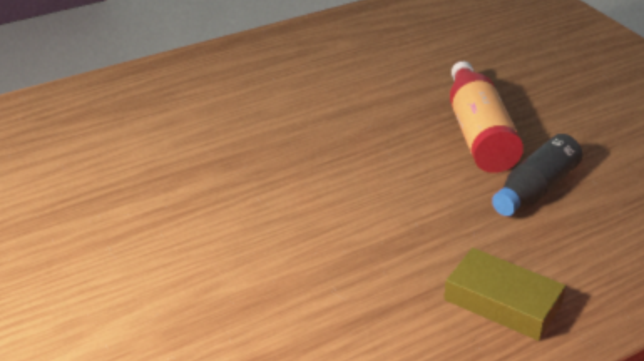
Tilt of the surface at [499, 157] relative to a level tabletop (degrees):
90°
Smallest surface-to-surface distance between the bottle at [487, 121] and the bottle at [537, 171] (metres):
0.012 metres
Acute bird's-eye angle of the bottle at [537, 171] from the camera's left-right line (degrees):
48°
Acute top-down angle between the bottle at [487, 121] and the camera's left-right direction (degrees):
84°
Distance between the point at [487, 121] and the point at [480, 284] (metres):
0.263 metres
